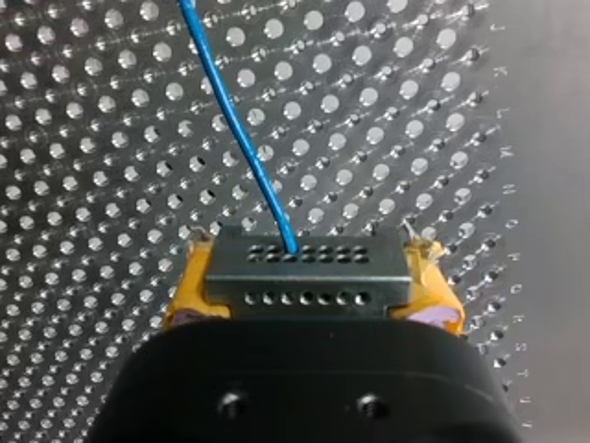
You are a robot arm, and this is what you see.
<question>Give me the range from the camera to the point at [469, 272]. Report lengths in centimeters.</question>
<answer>The range from the camera to the point at [469, 272] is 31.1 cm.</answer>
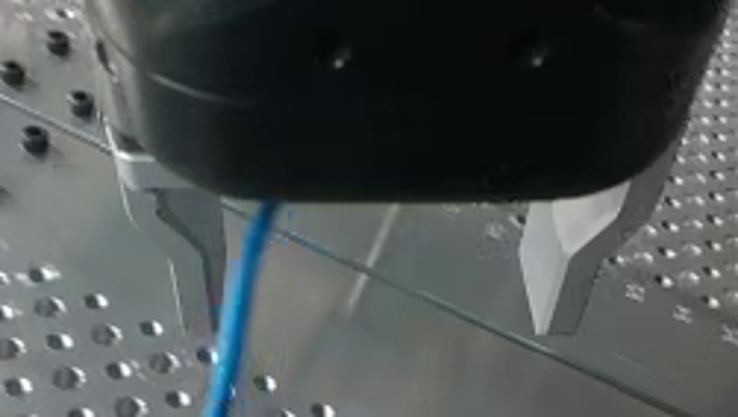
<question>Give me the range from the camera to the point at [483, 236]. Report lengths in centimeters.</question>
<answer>The range from the camera to the point at [483, 236] is 36.2 cm.</answer>
